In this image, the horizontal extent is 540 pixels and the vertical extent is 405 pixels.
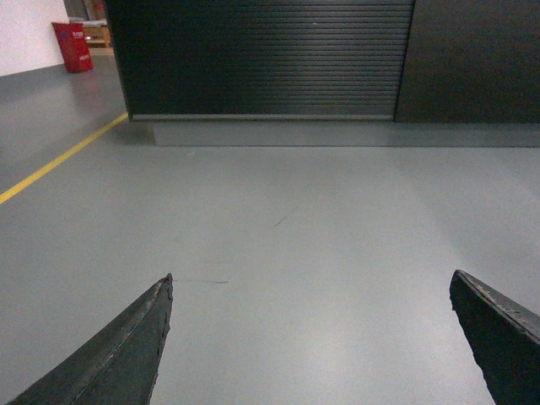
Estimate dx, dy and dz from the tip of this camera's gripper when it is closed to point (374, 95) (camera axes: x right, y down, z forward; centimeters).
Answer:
(44.2, -55.0, 147.0)

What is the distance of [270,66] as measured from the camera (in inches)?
60.37

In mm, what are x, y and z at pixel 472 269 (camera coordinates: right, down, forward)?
(547, 168, 949)

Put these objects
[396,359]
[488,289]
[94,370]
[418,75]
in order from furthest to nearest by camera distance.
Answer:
[418,75] → [396,359] → [488,289] → [94,370]

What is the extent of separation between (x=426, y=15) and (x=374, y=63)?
25.9 cm

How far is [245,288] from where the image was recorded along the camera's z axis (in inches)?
35.57

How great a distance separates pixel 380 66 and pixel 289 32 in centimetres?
42.8

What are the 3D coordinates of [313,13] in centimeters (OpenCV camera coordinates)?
(15.5, -82.7, 142.4)

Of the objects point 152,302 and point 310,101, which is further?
point 310,101

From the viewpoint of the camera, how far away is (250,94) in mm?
1597

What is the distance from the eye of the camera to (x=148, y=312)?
0.083 m

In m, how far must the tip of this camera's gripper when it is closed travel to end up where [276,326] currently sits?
0.736

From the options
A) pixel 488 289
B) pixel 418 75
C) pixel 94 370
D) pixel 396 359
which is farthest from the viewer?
pixel 418 75

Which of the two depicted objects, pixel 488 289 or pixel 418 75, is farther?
pixel 418 75

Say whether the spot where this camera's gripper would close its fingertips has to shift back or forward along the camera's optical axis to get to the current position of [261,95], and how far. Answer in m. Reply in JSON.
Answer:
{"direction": "forward", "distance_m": 1.497}

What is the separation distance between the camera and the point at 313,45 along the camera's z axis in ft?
4.869

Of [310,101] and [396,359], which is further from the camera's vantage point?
[310,101]

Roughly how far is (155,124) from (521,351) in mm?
1864

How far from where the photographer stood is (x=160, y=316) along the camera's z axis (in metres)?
0.089

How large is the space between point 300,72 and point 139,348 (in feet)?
5.274

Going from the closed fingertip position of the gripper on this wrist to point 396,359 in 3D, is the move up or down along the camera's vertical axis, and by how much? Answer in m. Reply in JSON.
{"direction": "down", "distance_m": 0.293}

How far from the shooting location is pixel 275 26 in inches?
57.32

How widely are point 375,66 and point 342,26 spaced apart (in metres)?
0.220

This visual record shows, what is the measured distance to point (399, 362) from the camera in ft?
2.330

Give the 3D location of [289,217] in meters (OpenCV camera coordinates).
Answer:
(0.047, 0.027, 1.208)

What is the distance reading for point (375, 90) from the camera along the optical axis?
5.118 ft

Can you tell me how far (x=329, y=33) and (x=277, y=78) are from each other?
11.52 inches
